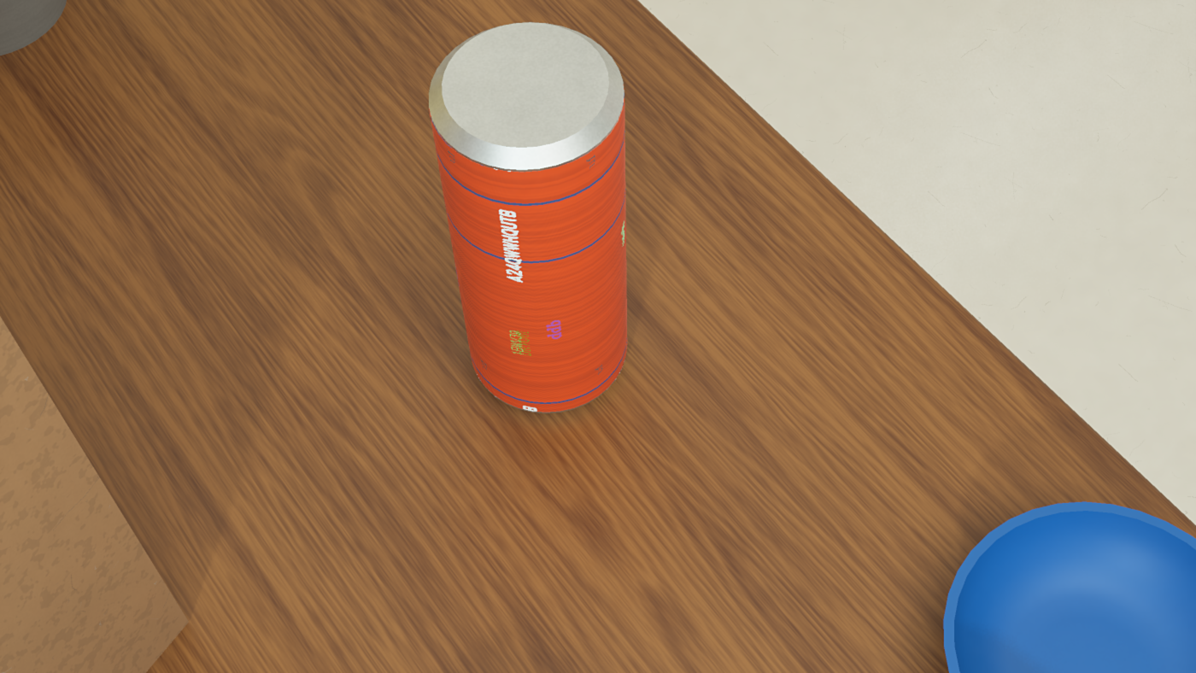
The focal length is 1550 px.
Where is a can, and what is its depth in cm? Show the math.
Pixel: (536, 210)
Edge pixels: (448, 220), (626, 215)
Size in pixels = sqrt((626 - 448)^2 + (220 - 215)^2) = 178 px
True size: about 5.1 cm
Depth = focal length * true size / size in pixels = 1550 * 5.1 / 178 = 44.4 cm
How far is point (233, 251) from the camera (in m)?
0.555
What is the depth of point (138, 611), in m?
0.447
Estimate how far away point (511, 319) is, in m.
0.467
